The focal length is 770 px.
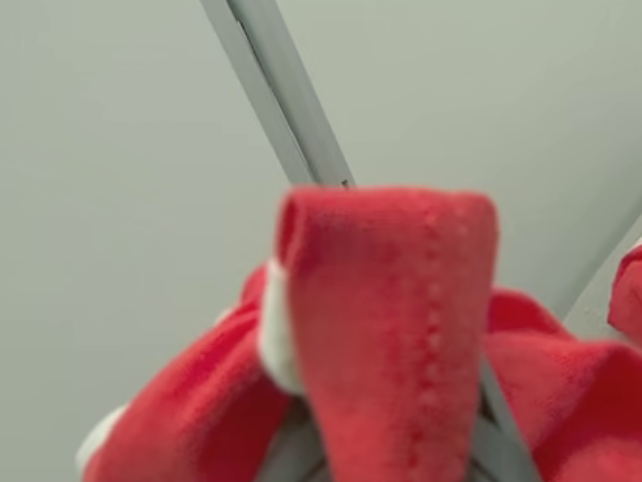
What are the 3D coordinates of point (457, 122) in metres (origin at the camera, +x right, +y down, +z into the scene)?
(0.180, -0.154, 0.977)

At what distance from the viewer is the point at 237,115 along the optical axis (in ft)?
2.479

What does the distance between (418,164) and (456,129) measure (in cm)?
9.1

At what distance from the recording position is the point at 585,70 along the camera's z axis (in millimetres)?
1191

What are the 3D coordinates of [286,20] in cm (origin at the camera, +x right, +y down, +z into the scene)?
(-3.3, -22.9, 80.0)

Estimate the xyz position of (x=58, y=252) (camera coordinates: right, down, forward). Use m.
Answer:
(-0.212, 0.010, 0.631)

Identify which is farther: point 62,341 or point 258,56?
point 258,56

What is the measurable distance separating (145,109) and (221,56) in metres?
0.104

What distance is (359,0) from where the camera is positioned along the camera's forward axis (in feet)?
2.852

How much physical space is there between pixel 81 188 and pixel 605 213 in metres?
0.883

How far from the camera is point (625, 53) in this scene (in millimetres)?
1284

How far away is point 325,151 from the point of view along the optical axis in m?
0.832

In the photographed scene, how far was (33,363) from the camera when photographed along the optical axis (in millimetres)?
613

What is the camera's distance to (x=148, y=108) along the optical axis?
691 mm

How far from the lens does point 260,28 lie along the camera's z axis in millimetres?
781

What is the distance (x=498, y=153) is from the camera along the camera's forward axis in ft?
3.394

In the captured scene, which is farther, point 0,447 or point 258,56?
point 258,56

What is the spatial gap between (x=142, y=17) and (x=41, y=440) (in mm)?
372

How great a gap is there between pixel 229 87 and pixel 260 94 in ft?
0.124

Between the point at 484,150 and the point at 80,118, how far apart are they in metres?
0.556
